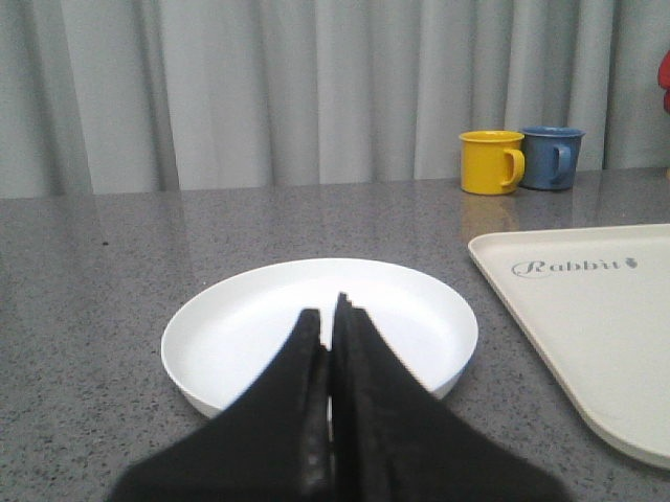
Who is nearer to the camera, the spot at pixel (595, 302) or the spot at pixel (333, 89)? Reply in plain English. Depth-wise, of the spot at pixel (595, 302) and the spot at pixel (333, 89), the nearer is the spot at pixel (595, 302).
i need the depth for the spot at pixel (91, 339)
Reply in plain English. The estimated depth of the spot at pixel (91, 339) from the camera is 33.9 centimeters.
Depth reading at the spot at pixel (170, 83)? Reply in plain English. Relative to the camera, the spot at pixel (170, 83) sits at a depth of 66.9 centimeters.
